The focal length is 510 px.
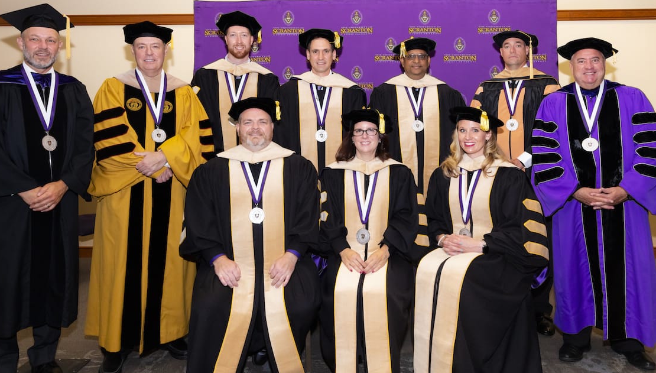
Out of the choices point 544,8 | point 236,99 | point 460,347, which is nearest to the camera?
point 460,347

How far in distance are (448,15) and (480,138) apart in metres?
3.00

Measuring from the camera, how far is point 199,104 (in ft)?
13.2

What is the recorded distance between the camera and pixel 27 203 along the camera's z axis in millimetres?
3320

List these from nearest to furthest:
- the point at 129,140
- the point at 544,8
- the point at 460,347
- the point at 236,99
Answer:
the point at 460,347
the point at 129,140
the point at 236,99
the point at 544,8

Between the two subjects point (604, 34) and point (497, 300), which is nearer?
point (497, 300)

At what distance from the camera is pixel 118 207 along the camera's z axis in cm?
363

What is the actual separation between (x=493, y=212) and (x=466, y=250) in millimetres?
330

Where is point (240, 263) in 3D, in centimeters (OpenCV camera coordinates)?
(-57, 50, 333)

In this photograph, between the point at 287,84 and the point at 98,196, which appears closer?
the point at 98,196

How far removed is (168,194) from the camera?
3795mm

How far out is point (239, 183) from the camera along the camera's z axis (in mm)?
3385

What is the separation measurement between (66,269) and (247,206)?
1.37 metres

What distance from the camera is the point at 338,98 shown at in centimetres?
455

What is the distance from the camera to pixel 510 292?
327 centimetres

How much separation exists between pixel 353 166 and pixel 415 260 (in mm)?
797

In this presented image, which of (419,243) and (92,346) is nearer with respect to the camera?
(419,243)

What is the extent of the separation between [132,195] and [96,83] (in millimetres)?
3967

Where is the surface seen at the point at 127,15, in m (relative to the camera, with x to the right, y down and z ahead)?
(-2.63, -2.25, 6.74)

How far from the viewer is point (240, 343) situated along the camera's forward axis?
316 cm

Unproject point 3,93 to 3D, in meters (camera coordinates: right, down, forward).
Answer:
(-2.15, -0.62, 3.38)

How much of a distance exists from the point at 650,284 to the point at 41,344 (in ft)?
14.3

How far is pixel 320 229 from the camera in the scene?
360 centimetres
